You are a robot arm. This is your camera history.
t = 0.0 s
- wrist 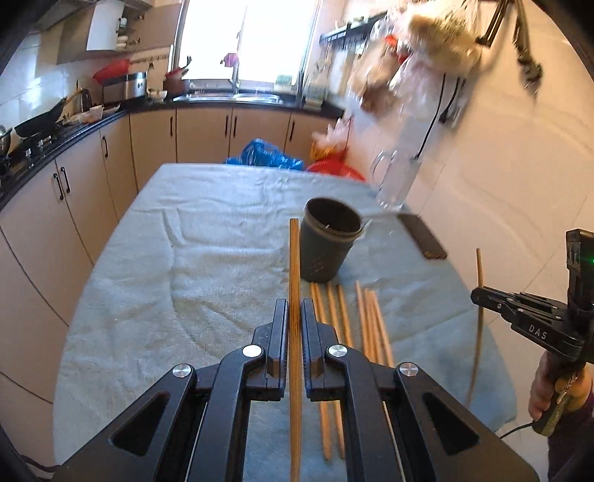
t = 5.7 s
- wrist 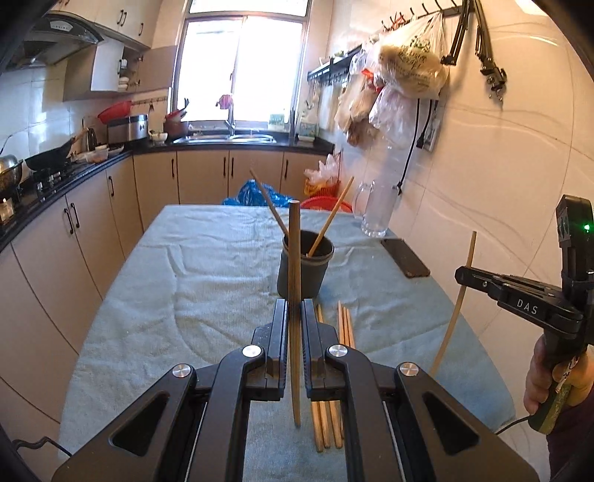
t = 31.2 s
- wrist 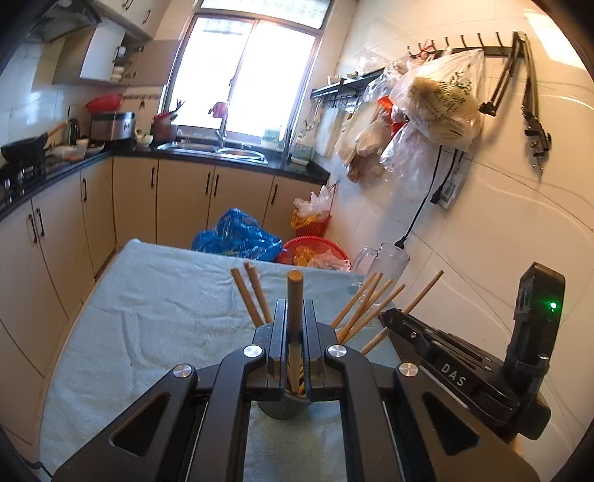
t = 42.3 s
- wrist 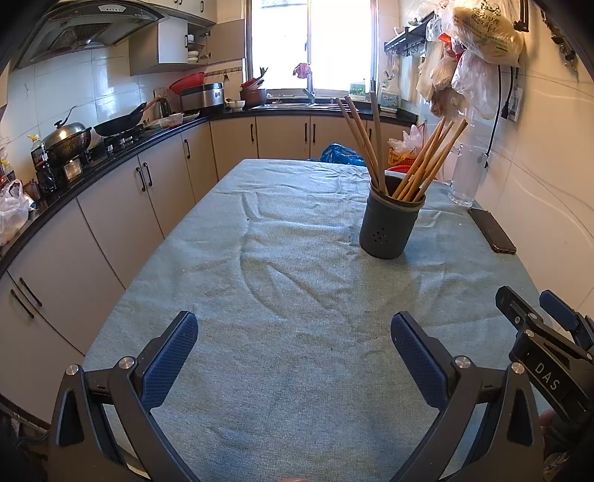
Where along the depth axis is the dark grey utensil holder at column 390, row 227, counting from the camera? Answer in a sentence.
In camera coordinates, the dark grey utensil holder at column 390, row 227 has a depth of 11.2 in.
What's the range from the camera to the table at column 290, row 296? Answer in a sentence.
Measured from the camera, the table at column 290, row 296 is 10.6 in away.
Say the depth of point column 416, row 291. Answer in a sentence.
Point column 416, row 291 appears at a camera distance of 10.7 in.
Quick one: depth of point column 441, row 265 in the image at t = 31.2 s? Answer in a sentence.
The scene depth at point column 441, row 265 in the image at t = 31.2 s is 22.2 in.
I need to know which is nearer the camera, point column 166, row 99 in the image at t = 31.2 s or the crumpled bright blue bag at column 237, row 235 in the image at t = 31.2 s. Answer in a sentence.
Of point column 166, row 99 in the image at t = 31.2 s and the crumpled bright blue bag at column 237, row 235 in the image at t = 31.2 s, the shallower in depth is the crumpled bright blue bag at column 237, row 235 in the image at t = 31.2 s.
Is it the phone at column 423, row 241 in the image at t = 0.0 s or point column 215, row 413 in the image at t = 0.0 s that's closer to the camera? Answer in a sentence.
Checking the phone at column 423, row 241 in the image at t = 0.0 s against point column 215, row 413 in the image at t = 0.0 s, the one with less depth is point column 215, row 413 in the image at t = 0.0 s.
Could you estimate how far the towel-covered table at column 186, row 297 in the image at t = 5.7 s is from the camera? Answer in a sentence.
The camera's distance to the towel-covered table at column 186, row 297 in the image at t = 5.7 s comes out to 13.7 in.
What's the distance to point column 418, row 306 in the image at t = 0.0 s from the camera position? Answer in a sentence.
Point column 418, row 306 in the image at t = 0.0 s sits 13.2 in from the camera.
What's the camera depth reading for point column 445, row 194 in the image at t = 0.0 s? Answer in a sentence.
The image puts point column 445, row 194 in the image at t = 0.0 s at a depth of 23.5 in.
